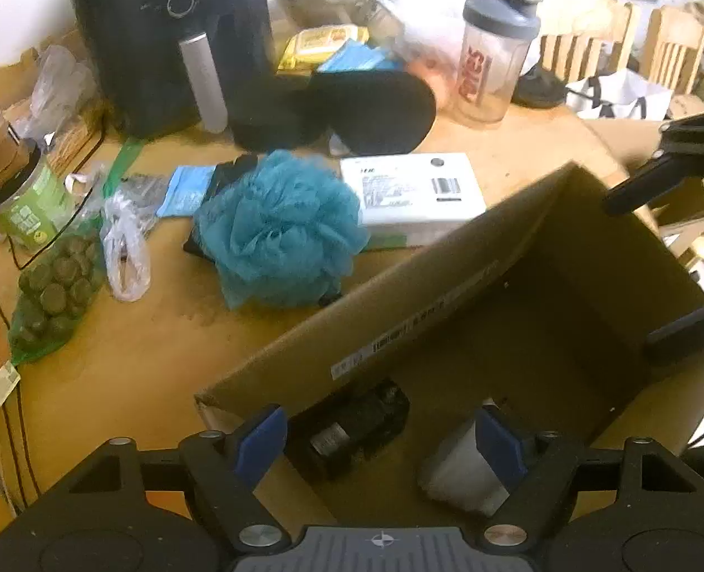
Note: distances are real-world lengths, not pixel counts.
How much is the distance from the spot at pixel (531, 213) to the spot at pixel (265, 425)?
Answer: 221 mm
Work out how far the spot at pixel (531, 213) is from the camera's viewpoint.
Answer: 256 mm
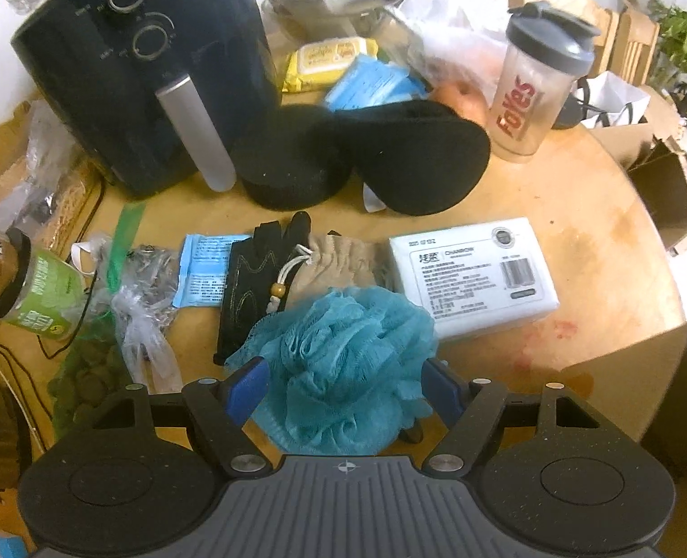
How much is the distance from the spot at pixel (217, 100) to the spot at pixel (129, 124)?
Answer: 94 mm
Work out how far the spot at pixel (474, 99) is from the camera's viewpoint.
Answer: 316 mm
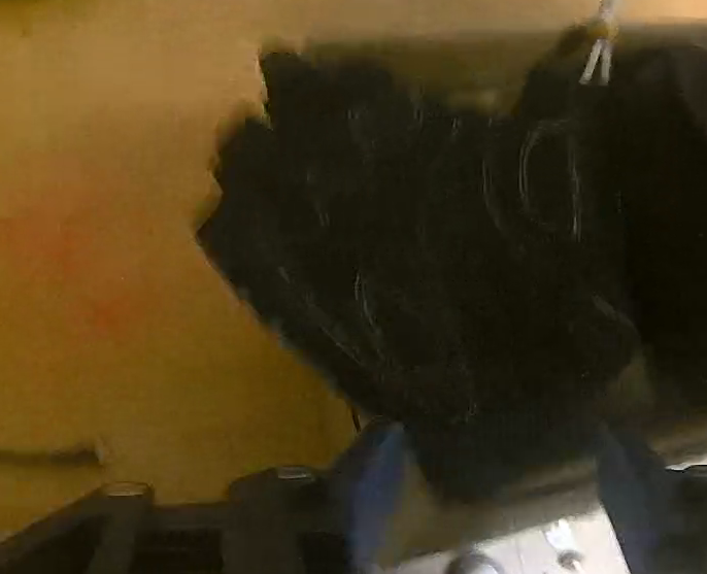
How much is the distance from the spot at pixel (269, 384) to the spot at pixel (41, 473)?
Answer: 126 mm
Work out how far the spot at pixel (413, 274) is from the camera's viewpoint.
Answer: 218 mm
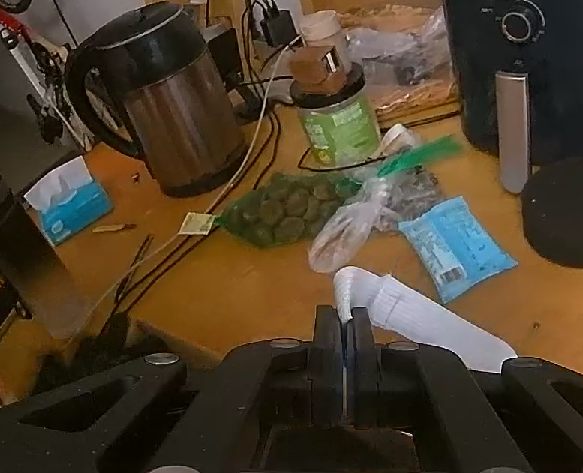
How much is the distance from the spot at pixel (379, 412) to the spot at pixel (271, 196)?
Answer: 571 mm
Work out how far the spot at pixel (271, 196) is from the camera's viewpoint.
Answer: 662 mm
